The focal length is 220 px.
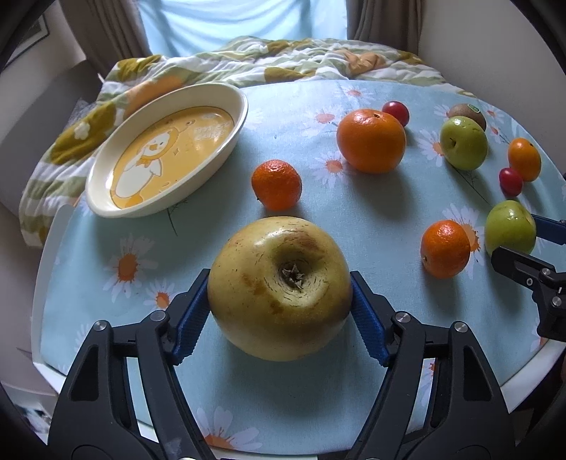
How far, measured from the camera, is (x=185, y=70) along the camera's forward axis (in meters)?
0.649

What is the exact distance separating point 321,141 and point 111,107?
0.834 meters

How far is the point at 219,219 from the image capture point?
165 millimetres

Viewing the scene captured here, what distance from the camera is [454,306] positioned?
106 mm

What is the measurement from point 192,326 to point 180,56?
1677 millimetres

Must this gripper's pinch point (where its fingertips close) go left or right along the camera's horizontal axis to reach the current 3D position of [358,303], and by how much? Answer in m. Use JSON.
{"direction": "right", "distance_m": 0.035}

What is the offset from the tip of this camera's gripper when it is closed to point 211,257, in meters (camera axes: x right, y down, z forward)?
(-0.050, -0.006, 0.019)

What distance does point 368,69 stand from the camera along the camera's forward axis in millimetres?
651

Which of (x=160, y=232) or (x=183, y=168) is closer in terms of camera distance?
(x=160, y=232)

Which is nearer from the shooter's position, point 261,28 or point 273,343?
point 273,343

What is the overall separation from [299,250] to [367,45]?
1275 mm

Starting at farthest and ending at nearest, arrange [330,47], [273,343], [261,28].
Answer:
[261,28] > [330,47] > [273,343]

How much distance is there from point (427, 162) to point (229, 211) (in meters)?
0.188

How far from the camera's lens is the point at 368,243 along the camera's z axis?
0.141m

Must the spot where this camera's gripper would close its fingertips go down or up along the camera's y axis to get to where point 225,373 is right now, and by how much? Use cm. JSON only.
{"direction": "down", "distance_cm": 6.2}

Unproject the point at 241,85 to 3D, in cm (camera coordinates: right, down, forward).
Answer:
(-12.7, -41.7, 60.1)

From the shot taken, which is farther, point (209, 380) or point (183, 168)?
point (183, 168)

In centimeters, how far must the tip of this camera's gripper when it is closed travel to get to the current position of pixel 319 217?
5.0

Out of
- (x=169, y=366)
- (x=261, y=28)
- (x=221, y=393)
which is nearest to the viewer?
(x=169, y=366)

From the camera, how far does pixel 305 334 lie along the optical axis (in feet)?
0.237

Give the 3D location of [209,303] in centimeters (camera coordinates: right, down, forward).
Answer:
(-3.3, 4.0, 9.0)

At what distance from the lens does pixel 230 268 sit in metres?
0.081

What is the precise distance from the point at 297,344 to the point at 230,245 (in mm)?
49

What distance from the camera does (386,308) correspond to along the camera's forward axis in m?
0.078

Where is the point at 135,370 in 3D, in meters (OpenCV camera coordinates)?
(-0.109, 0.115, 0.104)

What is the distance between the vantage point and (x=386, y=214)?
151 millimetres
